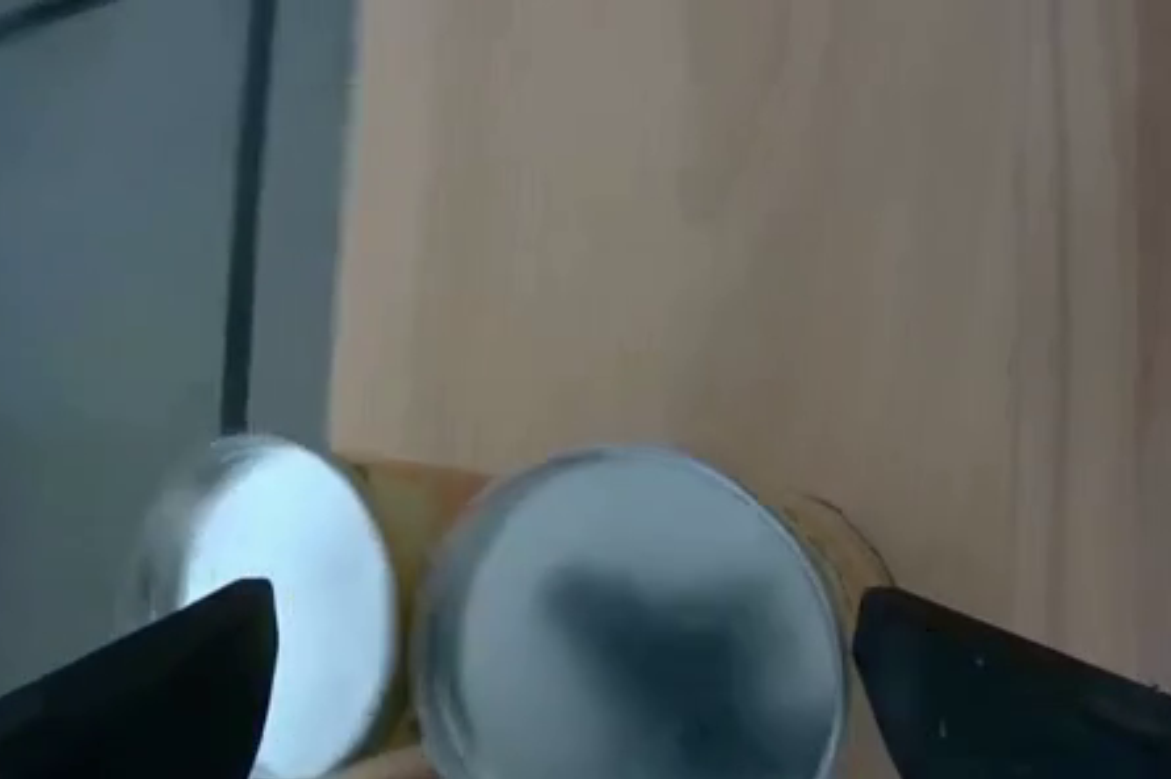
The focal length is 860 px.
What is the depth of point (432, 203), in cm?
26.3
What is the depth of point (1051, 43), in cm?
31.7
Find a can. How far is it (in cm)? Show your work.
Pixel: (630, 646)
Opposite edges: (414, 678), (843, 678)
Size in the image = 843 - 414 = 429 px
Real size ≈ 6.6 cm
Depth = focal length * real size / size in the image = 860 * 6.6 / 429 = 13.2 cm
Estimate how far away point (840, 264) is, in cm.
20.5
